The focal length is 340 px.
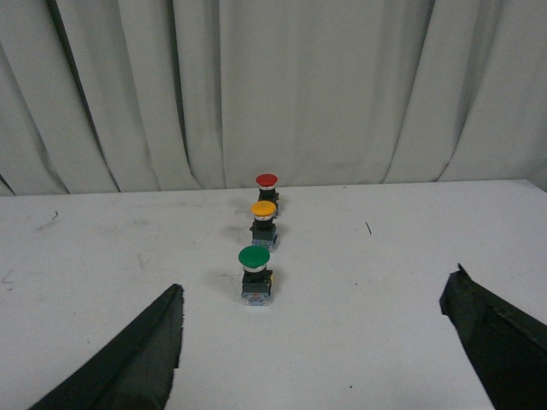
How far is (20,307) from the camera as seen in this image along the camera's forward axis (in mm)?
443

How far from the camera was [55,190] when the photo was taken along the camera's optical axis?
27.68 inches

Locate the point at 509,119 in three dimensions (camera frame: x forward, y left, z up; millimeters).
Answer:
(626, -438, 167)

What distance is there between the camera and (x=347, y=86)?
1.920 ft

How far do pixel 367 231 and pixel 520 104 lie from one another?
14.59 inches

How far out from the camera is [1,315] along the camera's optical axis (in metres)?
0.432

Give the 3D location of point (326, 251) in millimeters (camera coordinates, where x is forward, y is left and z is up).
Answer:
(529, -81, -66)

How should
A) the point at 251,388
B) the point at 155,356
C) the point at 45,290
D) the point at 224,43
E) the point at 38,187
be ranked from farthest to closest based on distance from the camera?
the point at 38,187 → the point at 224,43 → the point at 45,290 → the point at 251,388 → the point at 155,356

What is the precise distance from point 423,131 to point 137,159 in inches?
21.61

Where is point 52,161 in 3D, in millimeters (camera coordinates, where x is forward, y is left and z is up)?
(659, 432, 92)

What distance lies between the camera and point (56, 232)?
0.589 meters

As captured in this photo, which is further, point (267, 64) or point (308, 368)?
point (267, 64)

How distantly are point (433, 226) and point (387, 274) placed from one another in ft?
0.535

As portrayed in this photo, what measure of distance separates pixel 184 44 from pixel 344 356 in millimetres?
501

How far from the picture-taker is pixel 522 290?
1.476 ft

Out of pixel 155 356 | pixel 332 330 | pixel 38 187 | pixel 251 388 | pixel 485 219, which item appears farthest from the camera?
pixel 38 187

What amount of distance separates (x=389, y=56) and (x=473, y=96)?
175 millimetres

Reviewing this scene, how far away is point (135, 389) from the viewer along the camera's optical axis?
0.236 feet

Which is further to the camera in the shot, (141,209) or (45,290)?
(141,209)

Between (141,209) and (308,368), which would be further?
(141,209)

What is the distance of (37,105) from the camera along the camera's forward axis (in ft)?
1.933

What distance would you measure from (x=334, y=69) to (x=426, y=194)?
1.005 ft

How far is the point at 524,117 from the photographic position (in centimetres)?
62.7
